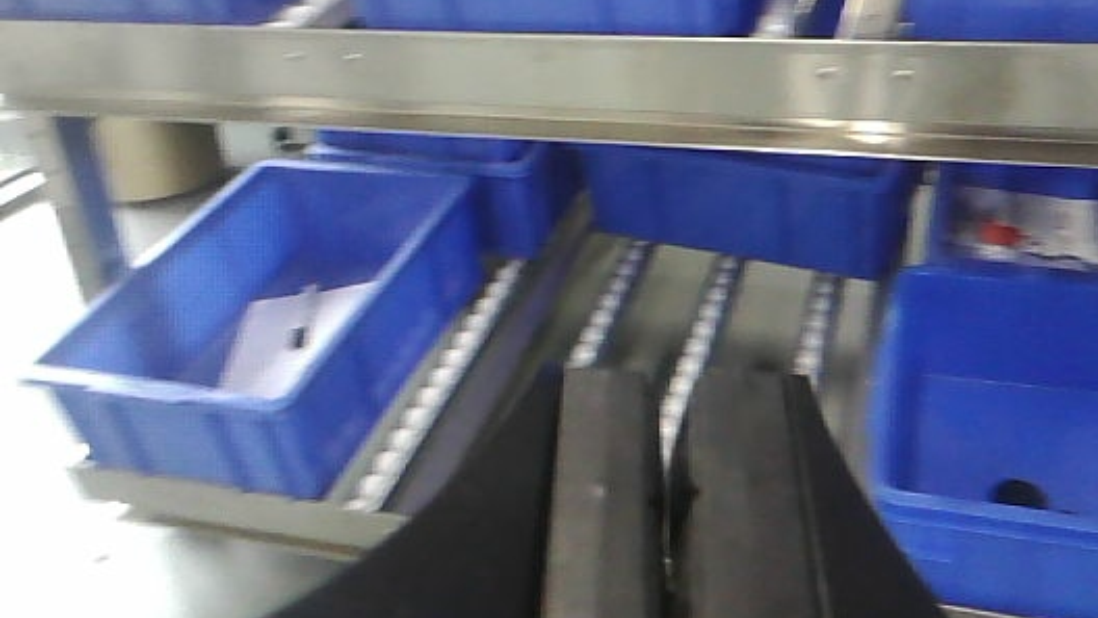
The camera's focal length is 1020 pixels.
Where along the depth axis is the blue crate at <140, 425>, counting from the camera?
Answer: around 1065 millimeters
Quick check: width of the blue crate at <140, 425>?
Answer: around 466 millimeters
